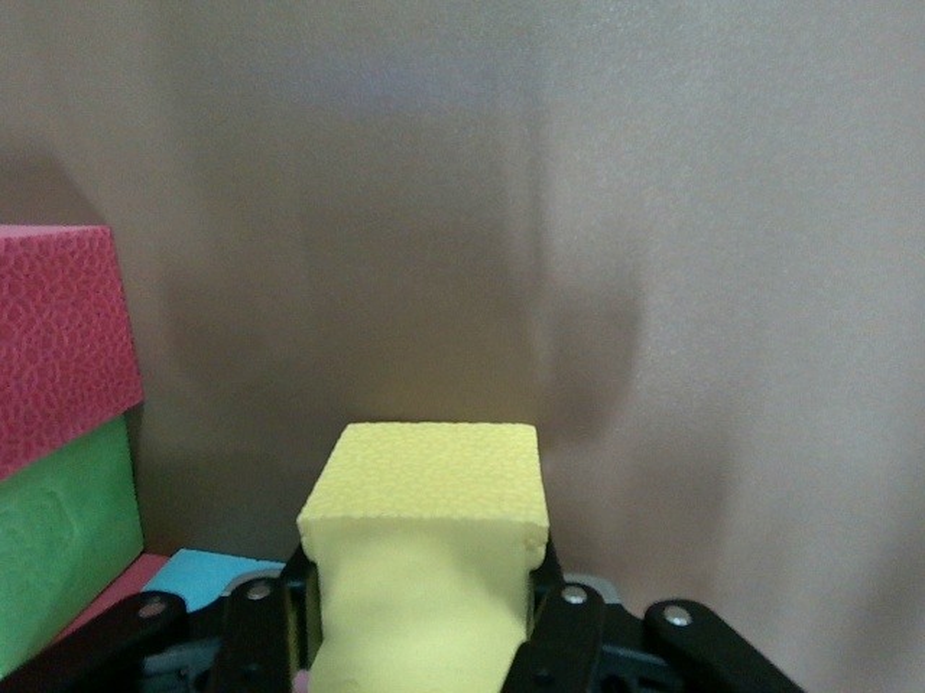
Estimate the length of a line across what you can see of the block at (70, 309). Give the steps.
Actual span ≈ 6.1 cm
Endpoints: (70, 227), (70, 439)
Apparent span = 439 - 227 = 212 px
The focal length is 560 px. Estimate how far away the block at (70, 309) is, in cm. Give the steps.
Distance = focal length × actual span / apparent span = 560 × 6.1 / 212 = 16.1 cm
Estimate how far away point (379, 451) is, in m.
0.157
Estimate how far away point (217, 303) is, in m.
0.177
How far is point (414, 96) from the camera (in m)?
0.152
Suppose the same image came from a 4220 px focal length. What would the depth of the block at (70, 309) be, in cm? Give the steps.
Distance = focal length × actual span / apparent span = 4220 × 6.1 / 212 = 121.4 cm
